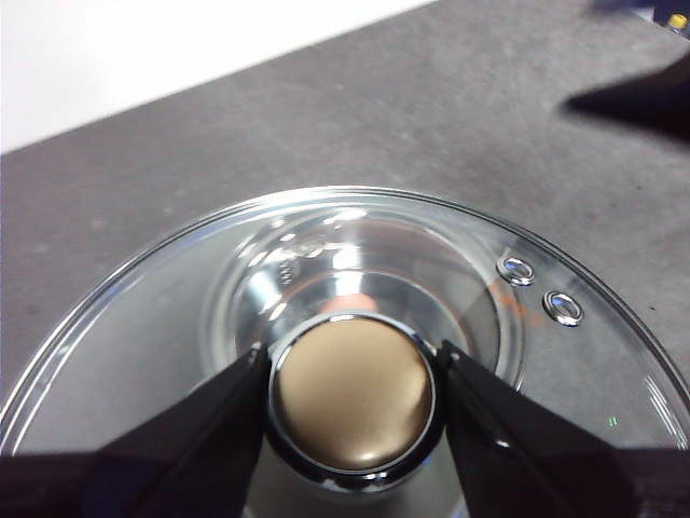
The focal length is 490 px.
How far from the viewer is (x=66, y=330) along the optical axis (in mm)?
179

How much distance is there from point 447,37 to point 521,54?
0.424ft

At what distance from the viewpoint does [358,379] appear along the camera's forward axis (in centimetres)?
10.9

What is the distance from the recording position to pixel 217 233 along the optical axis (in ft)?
0.681

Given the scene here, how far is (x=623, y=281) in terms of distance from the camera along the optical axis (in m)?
0.552

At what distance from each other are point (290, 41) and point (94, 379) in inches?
28.68

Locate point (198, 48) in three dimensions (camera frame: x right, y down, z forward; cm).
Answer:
(-22.1, -30.3, 70.5)

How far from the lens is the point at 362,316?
4.68 inches

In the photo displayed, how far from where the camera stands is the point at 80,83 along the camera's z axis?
2.102 feet

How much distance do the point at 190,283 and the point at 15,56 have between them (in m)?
0.556

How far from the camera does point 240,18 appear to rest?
28.15 inches

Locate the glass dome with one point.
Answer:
(129, 323)

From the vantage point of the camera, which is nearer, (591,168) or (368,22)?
(591,168)

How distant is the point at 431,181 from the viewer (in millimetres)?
644

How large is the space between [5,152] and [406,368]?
75.8cm

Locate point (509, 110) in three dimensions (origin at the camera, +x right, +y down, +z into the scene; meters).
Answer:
(0.234, -0.224, 0.737)

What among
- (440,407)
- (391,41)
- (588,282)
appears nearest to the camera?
(440,407)

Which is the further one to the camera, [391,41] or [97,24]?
[391,41]
